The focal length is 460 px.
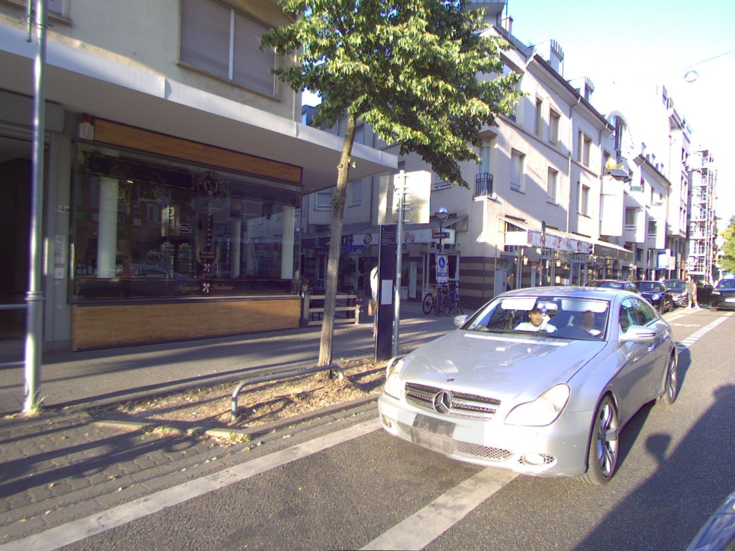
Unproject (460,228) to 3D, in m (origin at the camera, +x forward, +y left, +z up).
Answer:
(18.28, -3.75, 1.83)

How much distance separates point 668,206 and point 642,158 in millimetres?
6797

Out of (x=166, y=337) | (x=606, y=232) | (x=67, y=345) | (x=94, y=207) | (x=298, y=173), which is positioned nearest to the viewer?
(x=67, y=345)

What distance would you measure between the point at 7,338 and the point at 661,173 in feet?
152

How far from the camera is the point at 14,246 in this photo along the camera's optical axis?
8.80m

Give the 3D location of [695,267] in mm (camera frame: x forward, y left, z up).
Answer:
(53592, -39102, 995)

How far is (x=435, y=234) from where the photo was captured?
15700 mm

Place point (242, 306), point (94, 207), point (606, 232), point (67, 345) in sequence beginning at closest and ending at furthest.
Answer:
point (67, 345) < point (242, 306) < point (94, 207) < point (606, 232)

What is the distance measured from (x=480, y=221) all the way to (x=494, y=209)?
2.45ft

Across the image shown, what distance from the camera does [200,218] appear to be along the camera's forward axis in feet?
58.4

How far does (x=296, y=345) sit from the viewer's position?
8.66m

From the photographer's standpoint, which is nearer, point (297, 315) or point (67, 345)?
point (67, 345)

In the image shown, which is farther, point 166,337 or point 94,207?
point 94,207

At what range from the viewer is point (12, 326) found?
8.38m

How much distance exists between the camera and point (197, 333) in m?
8.78

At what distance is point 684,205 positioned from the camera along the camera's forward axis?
145 ft

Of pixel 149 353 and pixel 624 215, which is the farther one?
pixel 624 215

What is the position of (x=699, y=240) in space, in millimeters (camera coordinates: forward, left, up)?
(53520, -39585, 4014)

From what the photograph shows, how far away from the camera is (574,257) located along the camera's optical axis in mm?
25046

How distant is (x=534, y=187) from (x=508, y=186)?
8.10ft

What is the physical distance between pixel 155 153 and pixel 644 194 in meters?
34.4

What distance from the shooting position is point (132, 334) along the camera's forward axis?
7.92m

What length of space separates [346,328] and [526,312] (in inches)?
232
